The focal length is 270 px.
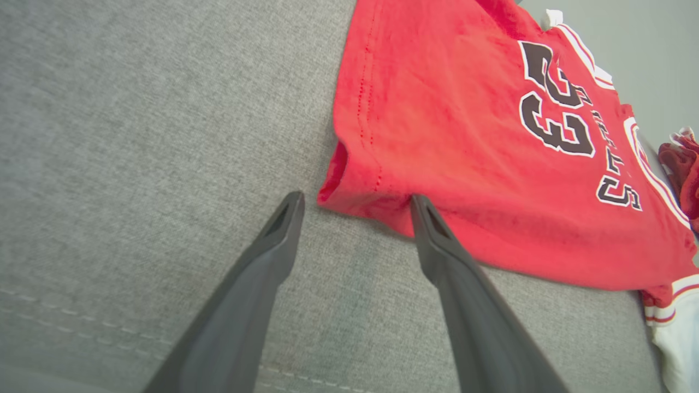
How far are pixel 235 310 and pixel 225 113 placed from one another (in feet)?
0.245

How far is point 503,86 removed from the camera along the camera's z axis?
0.584ft

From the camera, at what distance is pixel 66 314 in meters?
0.076

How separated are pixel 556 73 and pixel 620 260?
15.8 cm

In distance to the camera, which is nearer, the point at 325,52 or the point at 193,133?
the point at 193,133

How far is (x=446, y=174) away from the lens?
13.5 centimetres

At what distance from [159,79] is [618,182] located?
0.312m

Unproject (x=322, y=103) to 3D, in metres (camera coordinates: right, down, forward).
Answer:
(-0.012, -0.039, 0.122)

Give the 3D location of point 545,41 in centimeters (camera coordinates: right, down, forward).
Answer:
(19.1, -14.3, 24.9)

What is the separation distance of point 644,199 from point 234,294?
0.337 metres

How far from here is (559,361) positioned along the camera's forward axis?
14.9 cm

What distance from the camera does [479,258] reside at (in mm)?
138

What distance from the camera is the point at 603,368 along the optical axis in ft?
0.538

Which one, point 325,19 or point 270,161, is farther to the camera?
point 325,19

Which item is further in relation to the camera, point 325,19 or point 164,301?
point 325,19

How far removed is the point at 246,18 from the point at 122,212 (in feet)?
0.312

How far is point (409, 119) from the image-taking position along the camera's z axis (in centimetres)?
13.4

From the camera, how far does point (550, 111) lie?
19.9cm

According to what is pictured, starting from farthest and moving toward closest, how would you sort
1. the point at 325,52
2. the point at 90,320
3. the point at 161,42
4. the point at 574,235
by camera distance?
the point at 574,235, the point at 325,52, the point at 161,42, the point at 90,320

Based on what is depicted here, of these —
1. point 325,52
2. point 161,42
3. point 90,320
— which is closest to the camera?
point 90,320

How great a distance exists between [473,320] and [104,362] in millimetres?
110

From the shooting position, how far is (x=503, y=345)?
5.4cm

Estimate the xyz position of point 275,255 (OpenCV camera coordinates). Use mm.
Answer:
(-21, 19, 76)
